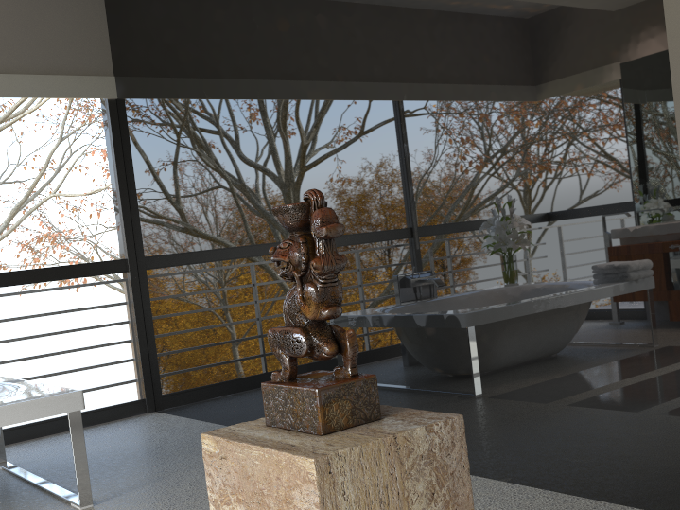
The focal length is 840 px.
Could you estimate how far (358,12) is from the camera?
367 cm

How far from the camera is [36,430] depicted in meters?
5.27

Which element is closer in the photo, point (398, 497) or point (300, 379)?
point (398, 497)

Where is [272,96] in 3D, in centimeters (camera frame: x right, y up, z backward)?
(-34, 80, -425)

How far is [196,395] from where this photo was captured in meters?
5.25

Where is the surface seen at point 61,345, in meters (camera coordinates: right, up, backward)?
(-2.43, -0.79, -7.18)

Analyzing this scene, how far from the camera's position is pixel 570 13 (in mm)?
2839

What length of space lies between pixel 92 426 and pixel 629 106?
13.4ft

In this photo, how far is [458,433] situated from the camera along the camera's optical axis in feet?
4.25

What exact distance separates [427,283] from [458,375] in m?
0.40

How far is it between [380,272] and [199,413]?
2074mm

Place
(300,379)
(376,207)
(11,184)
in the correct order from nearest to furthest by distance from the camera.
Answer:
(300,379) < (376,207) < (11,184)

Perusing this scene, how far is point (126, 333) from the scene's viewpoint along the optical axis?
25.0 feet

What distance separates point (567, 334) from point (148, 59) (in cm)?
343

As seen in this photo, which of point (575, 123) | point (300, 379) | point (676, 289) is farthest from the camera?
point (575, 123)

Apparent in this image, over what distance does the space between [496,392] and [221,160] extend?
2.20 m

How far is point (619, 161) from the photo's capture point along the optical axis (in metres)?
2.75

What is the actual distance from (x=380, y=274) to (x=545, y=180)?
0.98 m

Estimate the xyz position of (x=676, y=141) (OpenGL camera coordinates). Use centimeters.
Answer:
(101, 34, -259)

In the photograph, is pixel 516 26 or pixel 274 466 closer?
pixel 274 466

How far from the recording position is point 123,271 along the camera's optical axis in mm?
5705

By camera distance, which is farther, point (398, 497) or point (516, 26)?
point (516, 26)

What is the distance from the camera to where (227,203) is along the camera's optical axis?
4707 millimetres
